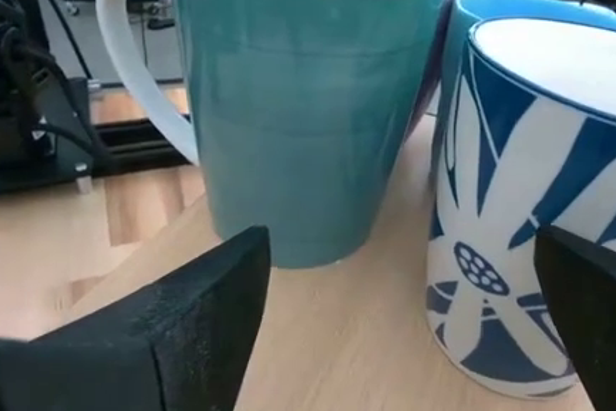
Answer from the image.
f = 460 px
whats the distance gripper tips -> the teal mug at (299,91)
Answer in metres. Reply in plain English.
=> Straight-line range from the fingertips to the teal mug at (299,91): 0.07 metres.
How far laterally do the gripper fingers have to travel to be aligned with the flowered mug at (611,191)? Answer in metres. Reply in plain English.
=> To be in line with the flowered mug at (611,191), the fingertips should slide 0.04 metres to the right.
